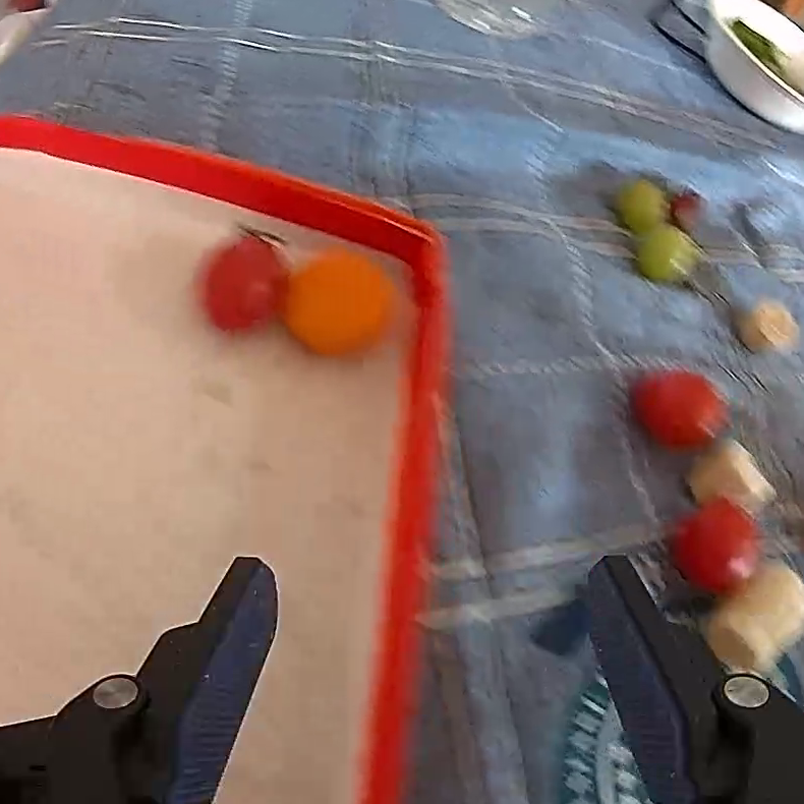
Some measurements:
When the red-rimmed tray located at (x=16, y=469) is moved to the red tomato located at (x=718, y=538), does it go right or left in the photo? Right.
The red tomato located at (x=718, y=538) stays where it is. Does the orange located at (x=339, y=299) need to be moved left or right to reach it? Right.
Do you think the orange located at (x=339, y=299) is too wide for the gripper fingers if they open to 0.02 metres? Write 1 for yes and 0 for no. 1
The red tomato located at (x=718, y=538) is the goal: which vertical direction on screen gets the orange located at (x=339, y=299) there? Down.
